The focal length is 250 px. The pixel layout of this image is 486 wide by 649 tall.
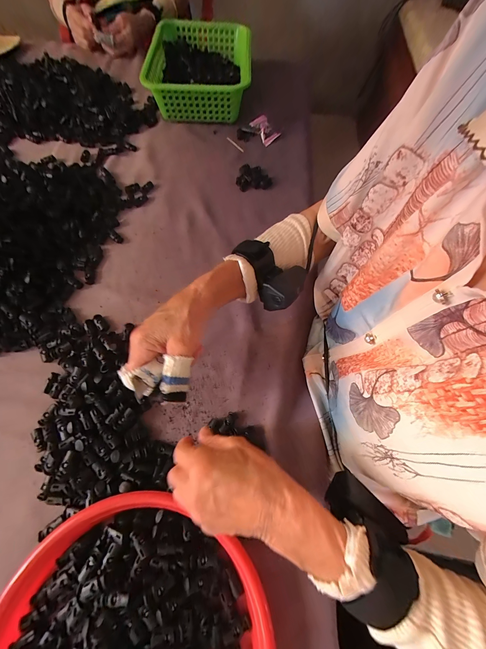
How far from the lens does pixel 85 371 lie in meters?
0.32

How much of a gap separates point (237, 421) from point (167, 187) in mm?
442

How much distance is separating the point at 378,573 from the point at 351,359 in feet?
0.58

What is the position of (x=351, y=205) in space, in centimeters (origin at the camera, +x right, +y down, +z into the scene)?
(11.5, -12.6, 26.6)

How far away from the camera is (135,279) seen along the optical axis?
41.0 cm

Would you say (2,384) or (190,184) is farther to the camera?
(190,184)

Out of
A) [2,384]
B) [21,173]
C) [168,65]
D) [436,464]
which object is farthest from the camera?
[168,65]

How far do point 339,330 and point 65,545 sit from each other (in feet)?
1.23

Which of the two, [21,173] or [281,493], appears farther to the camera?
[21,173]

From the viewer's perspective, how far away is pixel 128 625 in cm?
22.3

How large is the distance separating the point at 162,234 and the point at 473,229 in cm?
43.1

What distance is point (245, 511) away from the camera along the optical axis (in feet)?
0.65

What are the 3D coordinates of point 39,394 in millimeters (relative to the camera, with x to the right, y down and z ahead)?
(-260, 89, 323)

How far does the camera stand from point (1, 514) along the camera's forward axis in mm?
279

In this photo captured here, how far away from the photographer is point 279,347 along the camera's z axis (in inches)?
14.73

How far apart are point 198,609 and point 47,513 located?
0.618 ft

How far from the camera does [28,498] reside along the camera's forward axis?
28.5 cm

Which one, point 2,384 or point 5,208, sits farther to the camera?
point 5,208

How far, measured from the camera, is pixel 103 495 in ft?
0.89

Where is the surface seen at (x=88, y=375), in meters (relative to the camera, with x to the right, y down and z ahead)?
(-0.196, 0.065, 0.319)

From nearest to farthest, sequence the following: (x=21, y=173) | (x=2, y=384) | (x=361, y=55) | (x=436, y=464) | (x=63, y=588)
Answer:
(x=436, y=464), (x=63, y=588), (x=2, y=384), (x=21, y=173), (x=361, y=55)

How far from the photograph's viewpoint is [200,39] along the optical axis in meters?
0.66

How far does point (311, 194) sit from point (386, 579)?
590mm
